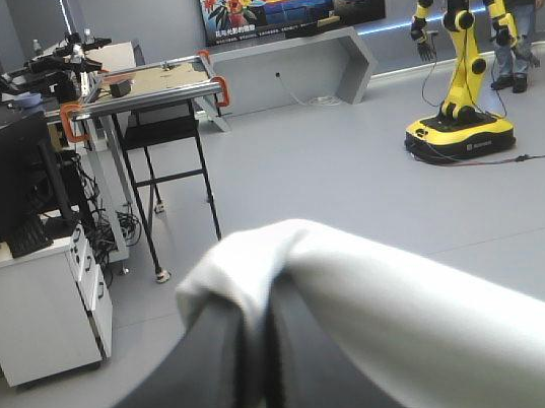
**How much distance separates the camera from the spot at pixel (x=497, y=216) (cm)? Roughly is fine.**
268

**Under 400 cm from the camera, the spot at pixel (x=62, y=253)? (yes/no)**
yes

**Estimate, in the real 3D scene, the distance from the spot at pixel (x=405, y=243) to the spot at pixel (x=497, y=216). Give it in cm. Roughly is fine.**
53

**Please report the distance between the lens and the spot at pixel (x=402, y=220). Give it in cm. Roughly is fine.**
277

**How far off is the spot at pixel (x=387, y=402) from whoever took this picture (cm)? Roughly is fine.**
7

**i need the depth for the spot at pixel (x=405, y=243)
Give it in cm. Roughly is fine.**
256

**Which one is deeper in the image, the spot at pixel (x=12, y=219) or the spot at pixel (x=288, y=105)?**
spot at pixel (x=288, y=105)

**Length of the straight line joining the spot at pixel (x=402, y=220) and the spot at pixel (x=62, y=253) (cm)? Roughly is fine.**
175

